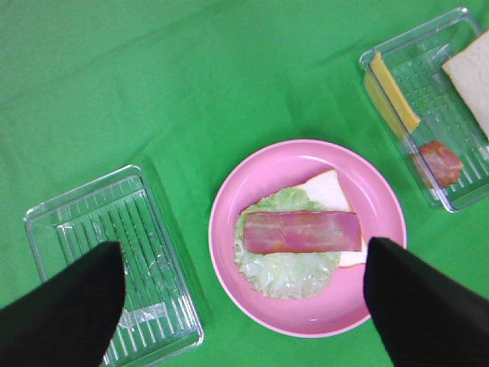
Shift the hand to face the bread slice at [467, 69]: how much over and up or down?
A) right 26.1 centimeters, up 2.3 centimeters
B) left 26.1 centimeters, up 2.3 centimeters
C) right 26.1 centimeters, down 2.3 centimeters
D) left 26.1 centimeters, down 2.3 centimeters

A

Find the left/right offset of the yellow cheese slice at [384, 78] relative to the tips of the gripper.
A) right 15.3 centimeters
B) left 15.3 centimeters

A

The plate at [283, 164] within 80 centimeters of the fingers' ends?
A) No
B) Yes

B

